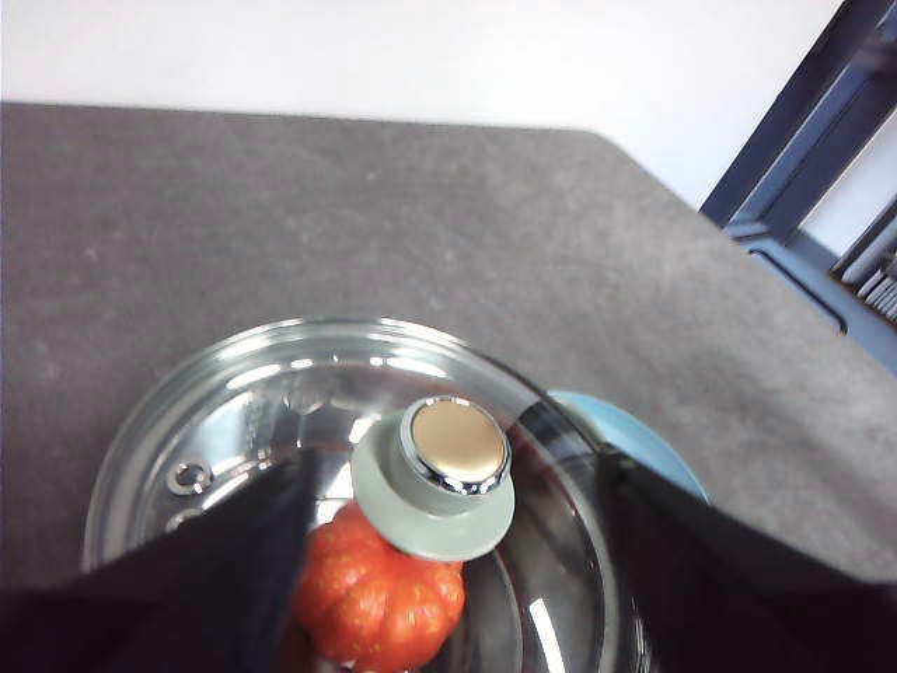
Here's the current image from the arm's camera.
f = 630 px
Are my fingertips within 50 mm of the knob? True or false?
False.
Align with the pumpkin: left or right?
Left.
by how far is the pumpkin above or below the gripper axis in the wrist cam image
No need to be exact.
Down 130 mm.
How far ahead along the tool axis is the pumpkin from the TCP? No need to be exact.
Roughly 105 mm.
